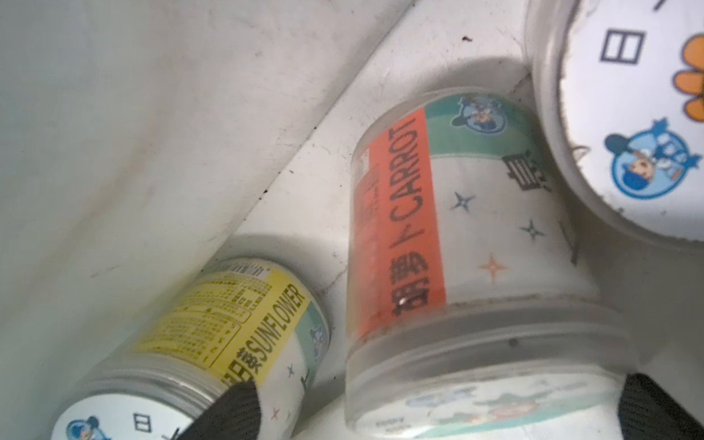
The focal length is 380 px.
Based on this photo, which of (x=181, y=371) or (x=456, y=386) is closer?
(x=456, y=386)

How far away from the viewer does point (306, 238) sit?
20.1 cm

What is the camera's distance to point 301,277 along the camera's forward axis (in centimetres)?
21.1

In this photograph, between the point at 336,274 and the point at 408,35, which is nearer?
the point at 408,35

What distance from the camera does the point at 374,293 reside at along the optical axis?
0.099 m

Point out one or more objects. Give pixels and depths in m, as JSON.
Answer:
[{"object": "sunflower jar", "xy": [231, 333], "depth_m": 0.170}, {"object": "carrot jar", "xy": [468, 245], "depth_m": 0.089}]

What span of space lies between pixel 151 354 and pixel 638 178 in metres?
0.165

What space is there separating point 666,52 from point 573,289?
0.166ft

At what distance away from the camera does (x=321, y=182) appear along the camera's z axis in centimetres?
18.6

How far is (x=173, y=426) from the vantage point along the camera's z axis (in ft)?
0.480

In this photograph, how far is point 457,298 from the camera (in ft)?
0.275

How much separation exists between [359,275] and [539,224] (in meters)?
0.050

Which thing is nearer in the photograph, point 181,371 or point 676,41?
point 676,41

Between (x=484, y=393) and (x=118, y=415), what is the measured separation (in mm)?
127

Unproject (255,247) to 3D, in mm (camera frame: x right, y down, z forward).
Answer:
(-47, 12, 210)

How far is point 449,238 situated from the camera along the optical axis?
0.301ft

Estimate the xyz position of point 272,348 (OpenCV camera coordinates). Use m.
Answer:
(-0.032, 0.050, 0.176)

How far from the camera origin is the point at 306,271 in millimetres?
209
